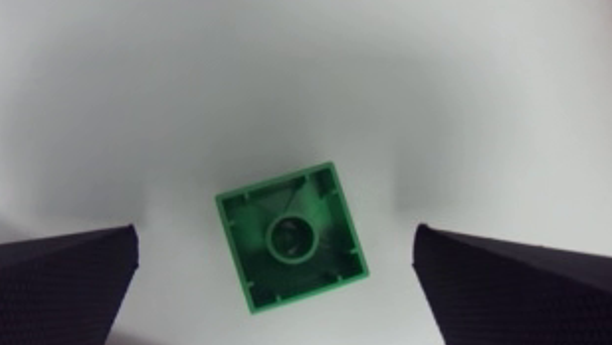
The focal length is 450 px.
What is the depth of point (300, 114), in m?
0.142
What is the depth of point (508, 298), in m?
0.068
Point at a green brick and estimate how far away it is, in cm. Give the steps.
Position in the image: (284, 215)
Edges: (232, 255), (351, 218)
Span in pixels = sqrt((351 - 232)^2 + (255 - 218)^2) = 125 px
Physical span: about 3.2 cm
Distance from the camera = focal length * physical span / span in pixels = 450 * 3.2 / 125 = 11.5 cm
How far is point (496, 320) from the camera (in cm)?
7.1
